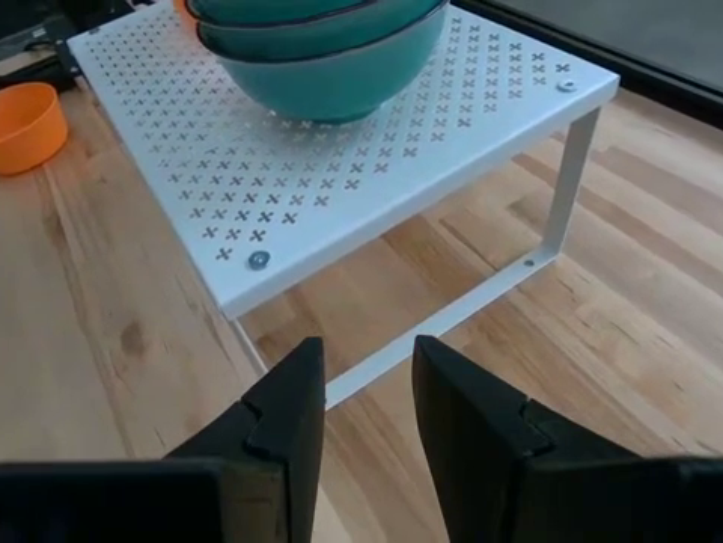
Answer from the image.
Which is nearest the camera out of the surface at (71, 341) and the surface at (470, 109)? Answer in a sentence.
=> It's the surface at (470, 109).
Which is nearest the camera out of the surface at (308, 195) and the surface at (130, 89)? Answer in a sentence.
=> It's the surface at (308, 195).
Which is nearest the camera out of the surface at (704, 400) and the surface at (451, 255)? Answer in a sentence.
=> It's the surface at (704, 400).
